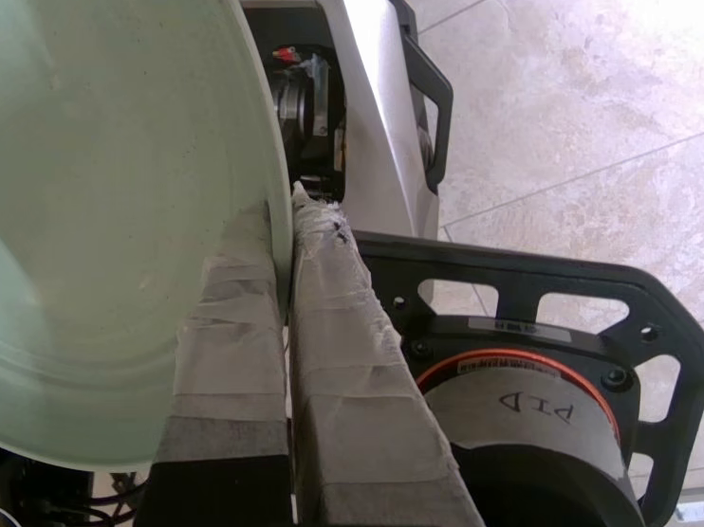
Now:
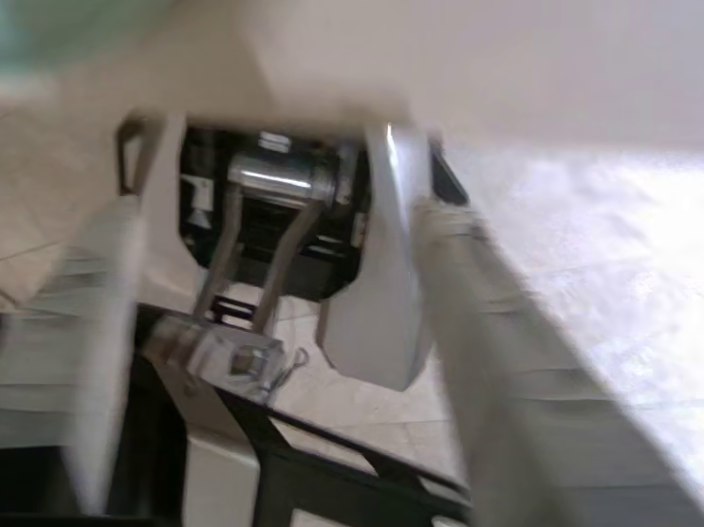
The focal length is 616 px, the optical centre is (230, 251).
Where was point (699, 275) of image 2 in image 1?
out of view
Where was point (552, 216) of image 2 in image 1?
[552, 117]
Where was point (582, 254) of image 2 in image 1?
[591, 156]
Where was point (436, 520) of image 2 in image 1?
[423, 283]
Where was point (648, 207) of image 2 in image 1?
[656, 88]
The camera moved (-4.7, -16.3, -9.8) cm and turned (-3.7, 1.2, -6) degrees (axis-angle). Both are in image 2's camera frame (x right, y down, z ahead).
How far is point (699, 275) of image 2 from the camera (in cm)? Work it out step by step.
Match in image 1: out of view, so can't triangulate
Depth by eye ≈ 102.8 cm
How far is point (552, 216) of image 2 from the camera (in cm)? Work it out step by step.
Match in image 1: (552, 117)
Lens distortion: small
Corrected for the turn = (552, 117) rotated by (3.7, -1.2, 6) degrees = (555, 111)
Parallax in y = 111 − 216 = -105 px
Pixels from centre = 111 − 251 = -140 px
Depth = (focal length × move down − pixels from centre × move ahead) ÷ parallax = (616 × (-16.3) − (-140) × (-9.8)) ÷ (-105) = (-10040.8 − 1372) ÷ (-105) = -11412.8 ÷ (-105) = 108.7 cm
